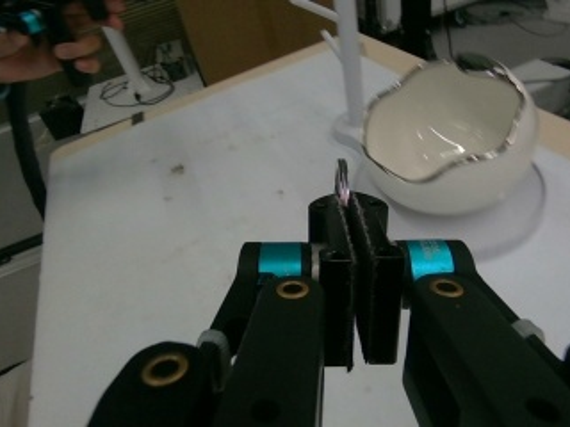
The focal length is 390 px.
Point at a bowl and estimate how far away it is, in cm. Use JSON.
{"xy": [449, 127], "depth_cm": 35.3}
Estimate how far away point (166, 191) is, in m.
0.46
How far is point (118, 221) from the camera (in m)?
0.44
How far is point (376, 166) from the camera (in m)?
0.30
